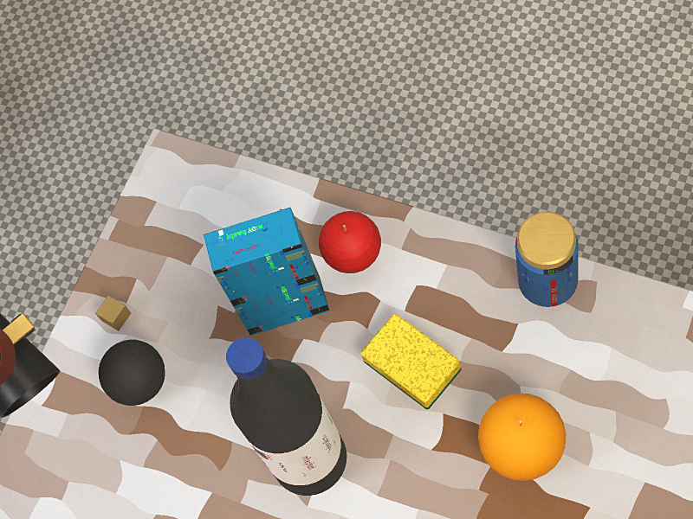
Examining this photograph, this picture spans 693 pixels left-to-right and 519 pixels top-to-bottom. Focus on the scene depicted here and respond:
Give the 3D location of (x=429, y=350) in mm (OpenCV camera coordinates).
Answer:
(82, 90, 1380)

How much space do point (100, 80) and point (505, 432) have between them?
4.591 feet

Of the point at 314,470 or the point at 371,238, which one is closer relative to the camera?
the point at 314,470

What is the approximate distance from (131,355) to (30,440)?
152mm

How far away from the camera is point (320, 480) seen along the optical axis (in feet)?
4.37

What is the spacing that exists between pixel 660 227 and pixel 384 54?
564mm

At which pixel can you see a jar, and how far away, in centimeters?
[547,259], 131.2 centimeters

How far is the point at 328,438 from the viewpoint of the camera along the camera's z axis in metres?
1.28

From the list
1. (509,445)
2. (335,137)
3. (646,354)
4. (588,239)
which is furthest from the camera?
(335,137)

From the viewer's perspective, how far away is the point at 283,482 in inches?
52.61

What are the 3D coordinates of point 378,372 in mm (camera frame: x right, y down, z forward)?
(33, 113, 1401)

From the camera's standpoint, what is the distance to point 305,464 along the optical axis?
4.180ft

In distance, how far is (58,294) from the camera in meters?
2.31

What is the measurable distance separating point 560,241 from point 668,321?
0.16 m

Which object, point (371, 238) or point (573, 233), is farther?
point (371, 238)

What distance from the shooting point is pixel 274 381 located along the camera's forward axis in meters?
1.15

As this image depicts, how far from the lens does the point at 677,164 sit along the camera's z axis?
2239 mm

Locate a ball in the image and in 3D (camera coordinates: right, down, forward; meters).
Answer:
[132, 372], at (-0.211, 0.112, 1.377)

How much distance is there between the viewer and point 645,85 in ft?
7.56
